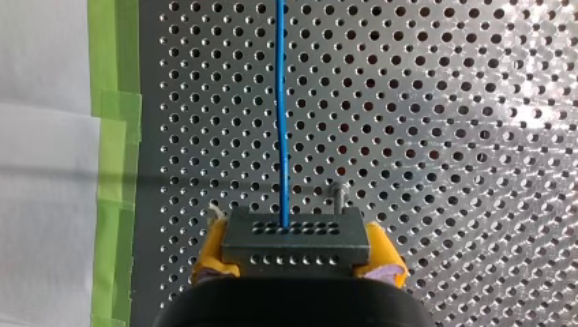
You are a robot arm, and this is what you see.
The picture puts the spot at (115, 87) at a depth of 39.1 centimeters.
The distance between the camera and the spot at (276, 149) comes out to 38.2 centimeters.
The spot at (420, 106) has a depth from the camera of 35.9 centimeters.
